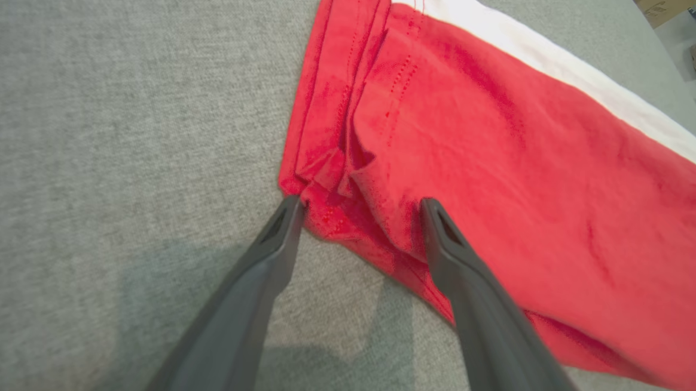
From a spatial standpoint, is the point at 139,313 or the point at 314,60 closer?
the point at 139,313

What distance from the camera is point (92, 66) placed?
3.47 inches

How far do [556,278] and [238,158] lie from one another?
0.137 m

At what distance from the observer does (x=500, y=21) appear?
0.152 metres

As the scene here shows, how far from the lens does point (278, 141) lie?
0.335ft

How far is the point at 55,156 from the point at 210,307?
6.4cm

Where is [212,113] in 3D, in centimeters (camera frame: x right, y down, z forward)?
(-4.5, -2.8, 9.7)

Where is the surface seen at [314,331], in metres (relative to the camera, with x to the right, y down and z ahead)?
(-0.011, 0.042, 0.090)

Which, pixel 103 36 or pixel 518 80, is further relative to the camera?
pixel 518 80

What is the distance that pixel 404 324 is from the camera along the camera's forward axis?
10.1 centimetres

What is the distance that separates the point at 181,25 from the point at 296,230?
0.086 metres

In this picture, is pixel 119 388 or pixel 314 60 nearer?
pixel 119 388

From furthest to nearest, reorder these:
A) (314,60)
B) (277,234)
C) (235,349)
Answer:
(314,60) > (277,234) > (235,349)

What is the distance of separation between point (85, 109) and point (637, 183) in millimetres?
254

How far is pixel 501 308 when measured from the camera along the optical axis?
63 mm

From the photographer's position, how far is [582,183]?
0.467ft

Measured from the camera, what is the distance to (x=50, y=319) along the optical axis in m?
0.069

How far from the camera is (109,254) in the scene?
0.253ft

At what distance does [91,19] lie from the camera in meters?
0.092

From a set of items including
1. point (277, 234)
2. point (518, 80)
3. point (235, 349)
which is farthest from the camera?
point (518, 80)

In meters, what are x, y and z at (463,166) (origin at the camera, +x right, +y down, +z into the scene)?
(0.049, -0.013, 0.123)

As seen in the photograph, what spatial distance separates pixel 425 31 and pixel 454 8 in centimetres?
2.7

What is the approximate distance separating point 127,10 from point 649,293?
0.860ft
